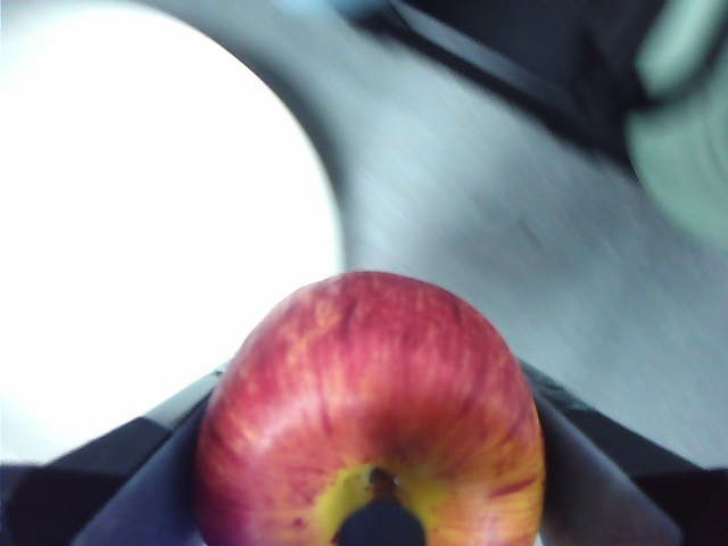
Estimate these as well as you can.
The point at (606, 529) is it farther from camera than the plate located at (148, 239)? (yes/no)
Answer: no
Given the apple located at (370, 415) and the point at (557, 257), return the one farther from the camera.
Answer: I'd go with the point at (557, 257).
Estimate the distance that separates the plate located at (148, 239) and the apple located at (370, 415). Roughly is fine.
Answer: That's roughly 0.19 meters.
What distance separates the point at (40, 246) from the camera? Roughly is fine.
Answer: Roughly 0.24 meters from the viewpoint.
